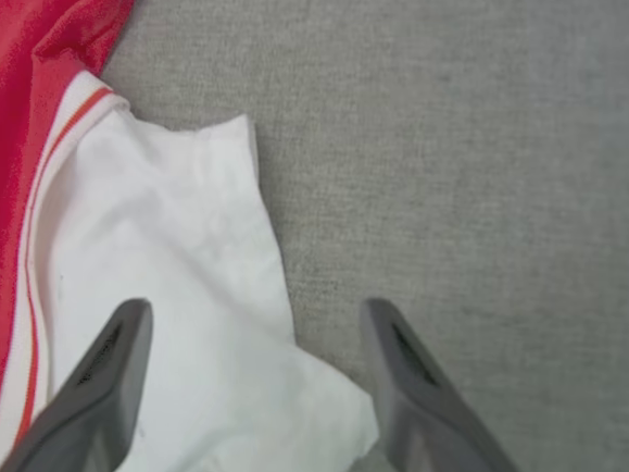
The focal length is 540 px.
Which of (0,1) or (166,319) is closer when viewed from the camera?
(166,319)

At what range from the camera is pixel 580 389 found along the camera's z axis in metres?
0.147

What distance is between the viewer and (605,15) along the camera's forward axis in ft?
0.566

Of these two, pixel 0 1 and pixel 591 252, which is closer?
pixel 591 252

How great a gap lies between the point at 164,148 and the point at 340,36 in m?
0.068

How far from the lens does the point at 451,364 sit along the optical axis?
0.152 m

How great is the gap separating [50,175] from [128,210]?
0.099ft

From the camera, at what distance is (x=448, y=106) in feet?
0.558

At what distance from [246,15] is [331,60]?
0.036 meters

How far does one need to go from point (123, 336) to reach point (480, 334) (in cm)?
10.3

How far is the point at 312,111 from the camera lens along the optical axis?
175 millimetres

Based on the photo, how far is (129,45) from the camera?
191mm

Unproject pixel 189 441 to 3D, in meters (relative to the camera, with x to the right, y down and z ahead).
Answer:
(-0.036, 0.060, 0.148)

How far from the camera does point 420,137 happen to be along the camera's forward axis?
16.8 centimetres

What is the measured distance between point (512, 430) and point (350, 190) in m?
0.082

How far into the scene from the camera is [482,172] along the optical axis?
16.4cm

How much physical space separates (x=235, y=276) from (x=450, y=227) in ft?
0.212

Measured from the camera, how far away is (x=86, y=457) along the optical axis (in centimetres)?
6.7

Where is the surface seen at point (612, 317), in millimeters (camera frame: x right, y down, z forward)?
(79, 22, 151)

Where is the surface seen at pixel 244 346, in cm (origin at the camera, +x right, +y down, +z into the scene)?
(-2.0, 3.2, 15.1)
